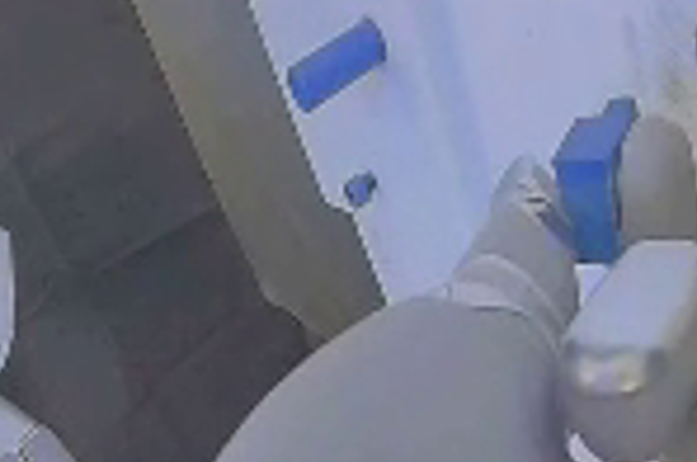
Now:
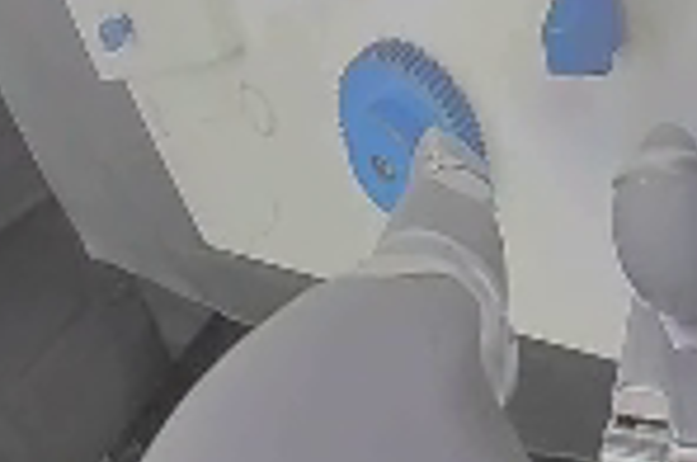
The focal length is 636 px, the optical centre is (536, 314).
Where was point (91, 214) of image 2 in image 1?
[274, 266]
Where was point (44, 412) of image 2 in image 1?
[191, 406]
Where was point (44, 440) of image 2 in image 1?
[188, 432]
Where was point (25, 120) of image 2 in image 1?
[213, 164]
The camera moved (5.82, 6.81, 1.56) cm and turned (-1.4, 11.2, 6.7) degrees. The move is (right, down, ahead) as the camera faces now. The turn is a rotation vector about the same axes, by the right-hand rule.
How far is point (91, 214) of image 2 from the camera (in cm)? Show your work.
Same point in image 1: (274, 266)
Lens distortion: too large to triangulate
Estimated depth ≈ 57.0 cm
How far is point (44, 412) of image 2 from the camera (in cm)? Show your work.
Same point in image 1: (191, 406)
Lens distortion: too large to triangulate
Estimated depth ≈ 106.1 cm
